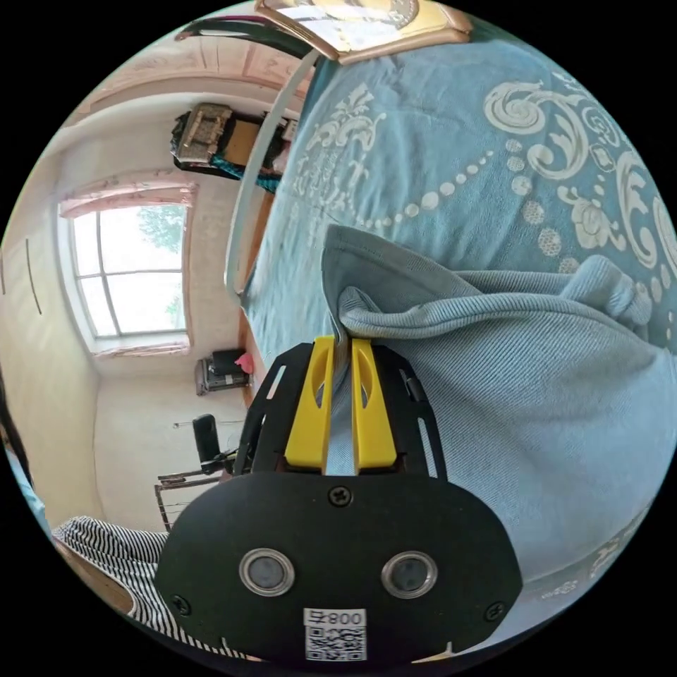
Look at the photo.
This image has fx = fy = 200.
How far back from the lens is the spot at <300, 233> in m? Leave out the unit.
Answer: 0.532
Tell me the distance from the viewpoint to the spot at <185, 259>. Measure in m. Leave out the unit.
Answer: 2.930
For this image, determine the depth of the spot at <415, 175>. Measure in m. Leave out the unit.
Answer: 0.235
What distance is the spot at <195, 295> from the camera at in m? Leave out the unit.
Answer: 3.522
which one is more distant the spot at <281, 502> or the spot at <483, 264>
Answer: spot at <483, 264>
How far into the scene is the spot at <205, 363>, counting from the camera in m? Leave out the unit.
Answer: 4.738
